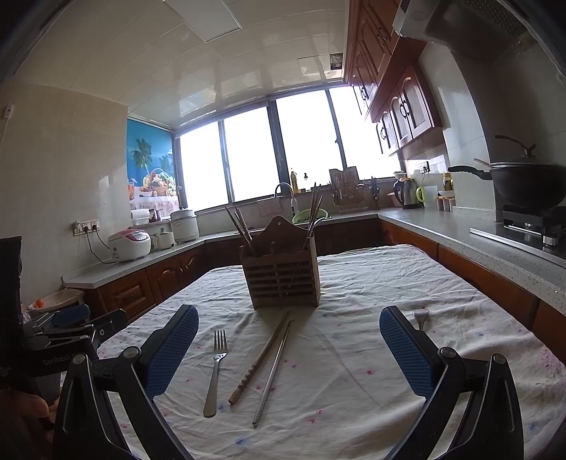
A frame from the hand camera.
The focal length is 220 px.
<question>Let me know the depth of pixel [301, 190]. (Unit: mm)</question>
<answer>It's 2143 mm away.</answer>
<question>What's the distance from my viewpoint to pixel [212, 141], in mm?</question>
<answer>2399 mm.</answer>
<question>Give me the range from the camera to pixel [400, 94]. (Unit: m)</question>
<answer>Estimated at 1.03 m.</answer>
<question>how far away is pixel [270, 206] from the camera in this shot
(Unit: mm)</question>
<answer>Estimated at 2190 mm.</answer>
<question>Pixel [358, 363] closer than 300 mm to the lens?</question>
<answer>yes</answer>
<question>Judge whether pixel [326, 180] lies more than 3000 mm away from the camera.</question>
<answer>no</answer>
